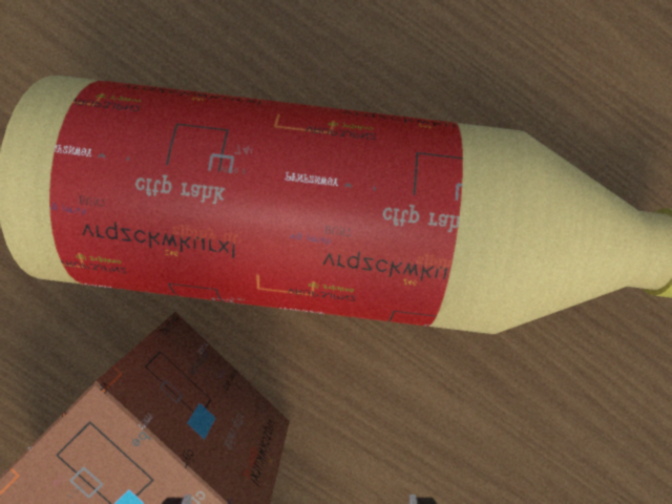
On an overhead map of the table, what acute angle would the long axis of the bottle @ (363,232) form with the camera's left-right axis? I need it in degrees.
~7°

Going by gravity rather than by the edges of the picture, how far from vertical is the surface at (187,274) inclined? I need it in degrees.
~52°

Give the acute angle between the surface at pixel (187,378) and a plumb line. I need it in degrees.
~0°

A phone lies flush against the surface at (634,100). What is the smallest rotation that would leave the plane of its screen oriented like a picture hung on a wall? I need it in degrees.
~90°

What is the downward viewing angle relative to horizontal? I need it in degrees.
~80°

